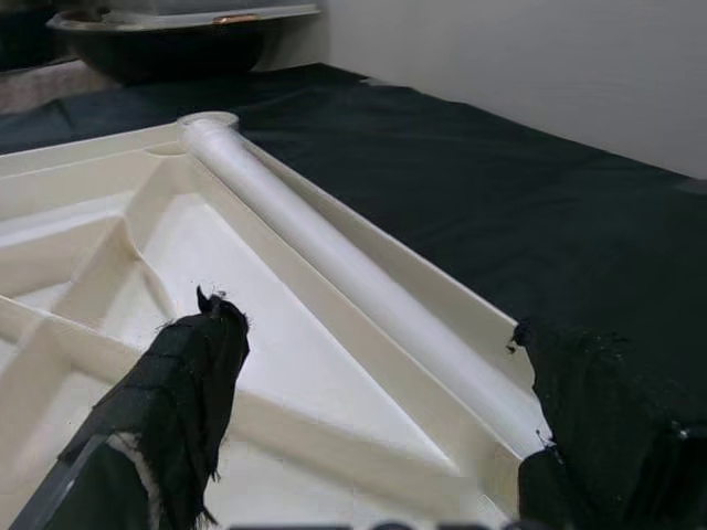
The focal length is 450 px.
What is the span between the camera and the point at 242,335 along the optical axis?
0.343 feet

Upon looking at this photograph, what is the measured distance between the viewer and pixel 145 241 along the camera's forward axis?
0.307 metres

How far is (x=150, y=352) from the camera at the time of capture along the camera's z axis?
75mm

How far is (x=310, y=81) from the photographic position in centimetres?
74.6

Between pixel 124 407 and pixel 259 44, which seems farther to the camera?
pixel 259 44

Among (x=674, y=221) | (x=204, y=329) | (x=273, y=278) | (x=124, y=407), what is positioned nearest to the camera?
(x=124, y=407)

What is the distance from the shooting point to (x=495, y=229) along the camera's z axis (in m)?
0.351

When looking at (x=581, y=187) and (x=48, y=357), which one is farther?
(x=581, y=187)

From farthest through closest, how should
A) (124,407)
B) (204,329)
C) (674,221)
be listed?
(674,221) → (204,329) → (124,407)

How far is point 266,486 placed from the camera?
0.177 meters

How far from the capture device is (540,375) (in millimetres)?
95

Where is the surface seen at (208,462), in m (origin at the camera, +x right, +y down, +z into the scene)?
(-0.027, 0.034, 0.079)

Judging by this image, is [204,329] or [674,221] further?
[674,221]

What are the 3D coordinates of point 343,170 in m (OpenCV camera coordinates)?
(-0.018, -0.093, 0.438)

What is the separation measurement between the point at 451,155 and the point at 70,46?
2.248 feet

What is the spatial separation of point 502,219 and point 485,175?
0.087 m

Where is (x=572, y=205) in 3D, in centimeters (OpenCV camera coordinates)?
(17.9, -5.2, 38.5)

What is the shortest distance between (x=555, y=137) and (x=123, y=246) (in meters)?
0.462

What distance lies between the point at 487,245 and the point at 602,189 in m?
0.162

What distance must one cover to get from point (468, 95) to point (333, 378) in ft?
1.733

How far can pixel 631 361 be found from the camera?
0.074m

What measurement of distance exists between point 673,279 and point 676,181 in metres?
0.179

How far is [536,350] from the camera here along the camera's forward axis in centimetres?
9.8
